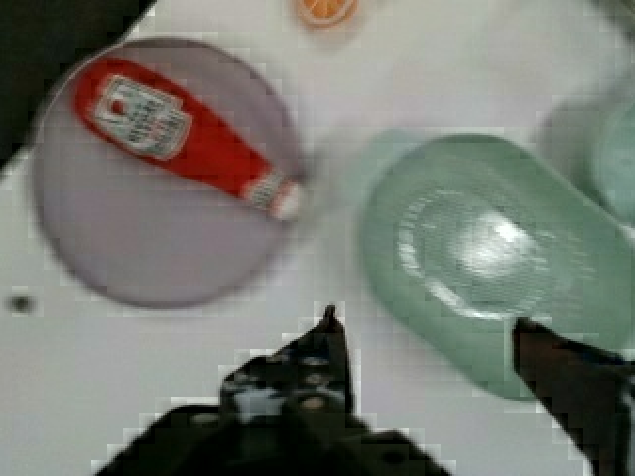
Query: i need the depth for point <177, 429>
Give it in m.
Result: roughly 0.101 m
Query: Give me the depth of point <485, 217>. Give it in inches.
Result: roughly 21.8 in
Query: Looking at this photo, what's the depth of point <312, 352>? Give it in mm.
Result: roughly 136 mm
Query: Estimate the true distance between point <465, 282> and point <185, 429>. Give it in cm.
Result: roughly 48.3 cm
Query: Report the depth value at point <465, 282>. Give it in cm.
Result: roughly 55.7 cm
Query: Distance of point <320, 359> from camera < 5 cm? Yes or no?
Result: no
